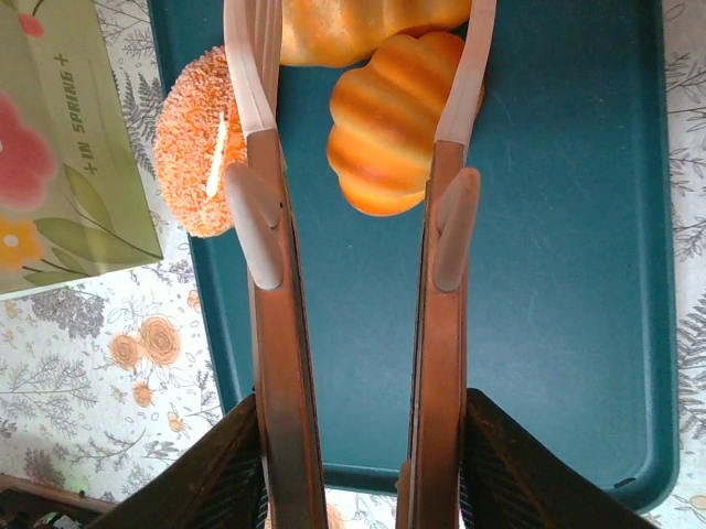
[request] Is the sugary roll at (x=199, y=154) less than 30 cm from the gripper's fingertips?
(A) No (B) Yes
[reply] B
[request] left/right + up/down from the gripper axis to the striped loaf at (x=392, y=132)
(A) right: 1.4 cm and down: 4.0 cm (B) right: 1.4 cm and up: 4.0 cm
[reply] B
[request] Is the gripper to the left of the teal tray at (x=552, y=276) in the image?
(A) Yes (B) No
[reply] A
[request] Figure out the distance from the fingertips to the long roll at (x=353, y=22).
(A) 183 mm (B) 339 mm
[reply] A
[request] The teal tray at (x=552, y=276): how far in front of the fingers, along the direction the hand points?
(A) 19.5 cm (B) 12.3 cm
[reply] B
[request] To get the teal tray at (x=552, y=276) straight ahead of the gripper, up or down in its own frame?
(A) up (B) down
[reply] B
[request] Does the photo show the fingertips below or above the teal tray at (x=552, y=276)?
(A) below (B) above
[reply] A
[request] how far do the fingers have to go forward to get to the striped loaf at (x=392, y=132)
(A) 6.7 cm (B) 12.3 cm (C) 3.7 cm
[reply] B
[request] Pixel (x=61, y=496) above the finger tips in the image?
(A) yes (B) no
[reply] B
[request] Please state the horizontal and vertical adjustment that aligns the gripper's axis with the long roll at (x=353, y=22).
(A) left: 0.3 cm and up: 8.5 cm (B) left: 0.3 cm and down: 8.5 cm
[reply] A
